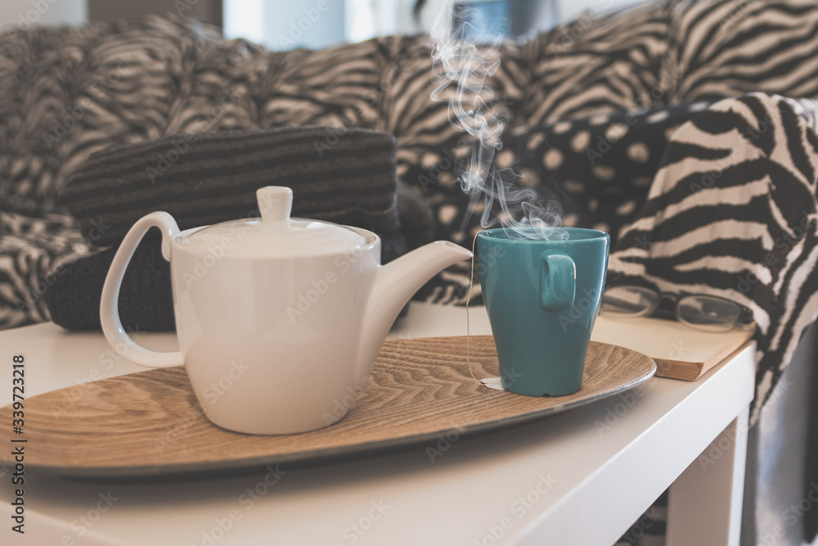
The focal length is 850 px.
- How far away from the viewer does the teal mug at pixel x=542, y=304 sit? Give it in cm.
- about 60.4 cm
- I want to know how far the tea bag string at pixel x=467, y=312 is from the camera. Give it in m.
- about 0.653 m
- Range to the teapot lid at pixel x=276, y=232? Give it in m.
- about 0.540 m
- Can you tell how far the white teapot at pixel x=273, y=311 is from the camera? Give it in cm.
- about 51.8 cm
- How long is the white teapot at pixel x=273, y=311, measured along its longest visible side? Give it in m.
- about 0.233 m
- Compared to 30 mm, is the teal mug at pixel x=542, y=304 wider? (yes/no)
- yes
